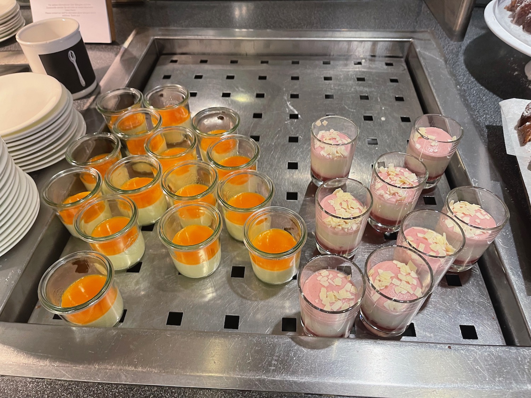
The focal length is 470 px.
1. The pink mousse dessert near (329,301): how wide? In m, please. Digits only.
0.058
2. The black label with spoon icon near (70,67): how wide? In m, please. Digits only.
0.076
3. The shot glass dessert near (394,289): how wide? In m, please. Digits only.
0.055
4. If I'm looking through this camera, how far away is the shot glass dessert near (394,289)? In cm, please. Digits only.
41.2
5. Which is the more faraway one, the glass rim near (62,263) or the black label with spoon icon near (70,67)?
black label with spoon icon
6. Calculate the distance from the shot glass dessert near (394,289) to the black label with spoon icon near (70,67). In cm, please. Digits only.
47.8
